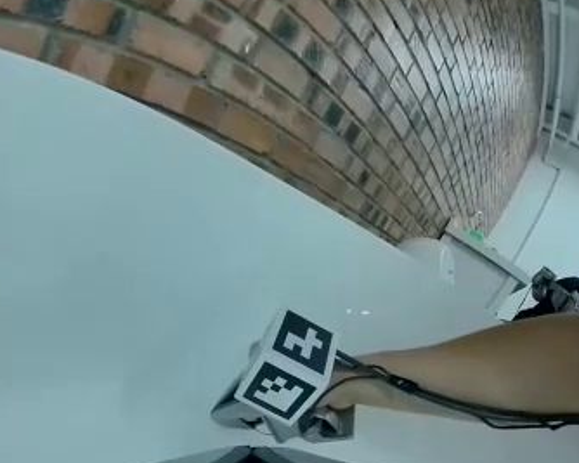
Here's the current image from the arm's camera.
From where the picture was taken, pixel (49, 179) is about 22.1 cm away.
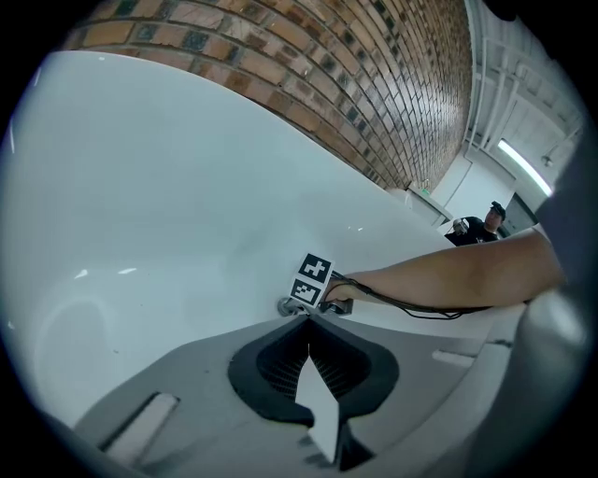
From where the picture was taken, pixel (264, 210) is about 39.7 cm away.
